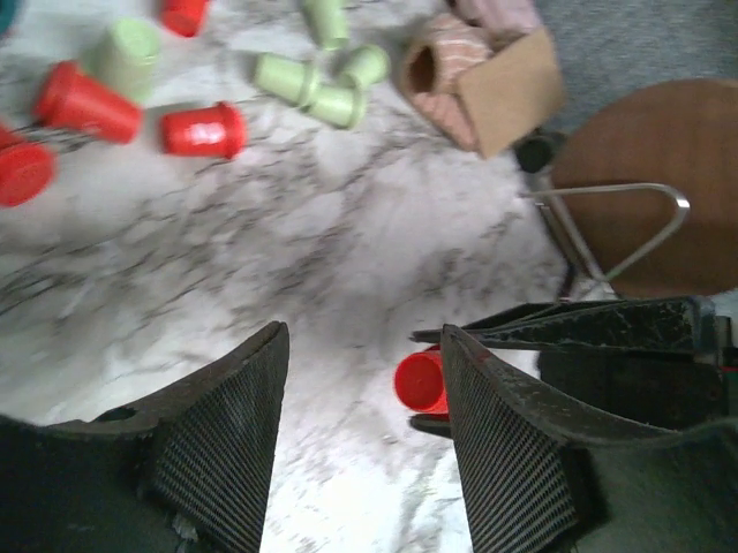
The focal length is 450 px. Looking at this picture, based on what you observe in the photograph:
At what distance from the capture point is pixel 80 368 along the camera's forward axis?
0.216 metres

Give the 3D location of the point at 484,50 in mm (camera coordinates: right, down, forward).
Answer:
(127, -250, 491)

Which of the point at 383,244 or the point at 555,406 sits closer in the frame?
the point at 555,406

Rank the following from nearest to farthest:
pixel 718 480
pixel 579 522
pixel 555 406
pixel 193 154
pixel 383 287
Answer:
pixel 718 480 < pixel 579 522 < pixel 555 406 < pixel 193 154 < pixel 383 287

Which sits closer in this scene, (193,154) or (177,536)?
(177,536)

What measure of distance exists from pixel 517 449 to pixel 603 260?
540 millimetres

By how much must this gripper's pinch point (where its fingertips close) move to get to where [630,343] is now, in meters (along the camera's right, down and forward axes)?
(0.111, 0.009, 0.030)

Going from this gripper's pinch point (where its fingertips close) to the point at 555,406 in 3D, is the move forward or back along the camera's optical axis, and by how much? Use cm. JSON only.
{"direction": "back", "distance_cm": 6.8}

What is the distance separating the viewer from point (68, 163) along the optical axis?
239mm

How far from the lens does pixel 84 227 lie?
235 millimetres

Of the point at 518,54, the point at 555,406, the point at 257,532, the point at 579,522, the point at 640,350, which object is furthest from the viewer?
the point at 518,54

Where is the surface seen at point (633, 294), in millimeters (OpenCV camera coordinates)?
(324, 20, 547)

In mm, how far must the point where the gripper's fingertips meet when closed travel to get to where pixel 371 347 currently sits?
190

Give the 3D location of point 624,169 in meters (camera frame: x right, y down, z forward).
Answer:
(0.280, -0.119, 0.491)

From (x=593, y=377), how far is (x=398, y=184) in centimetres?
25.2

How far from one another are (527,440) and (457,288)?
357 millimetres

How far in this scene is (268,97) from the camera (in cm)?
34.4

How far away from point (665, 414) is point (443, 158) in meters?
0.348

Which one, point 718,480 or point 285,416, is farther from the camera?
point 285,416

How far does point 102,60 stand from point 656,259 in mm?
552

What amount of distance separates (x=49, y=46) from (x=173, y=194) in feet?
0.335

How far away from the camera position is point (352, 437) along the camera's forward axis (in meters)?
0.303

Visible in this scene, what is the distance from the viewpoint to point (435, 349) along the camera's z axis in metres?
0.205

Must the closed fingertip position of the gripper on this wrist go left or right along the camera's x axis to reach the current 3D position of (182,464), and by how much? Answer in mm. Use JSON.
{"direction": "left", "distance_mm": 21}

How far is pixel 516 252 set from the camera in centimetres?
51.4

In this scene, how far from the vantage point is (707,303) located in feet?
0.558

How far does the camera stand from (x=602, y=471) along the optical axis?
0.163 feet
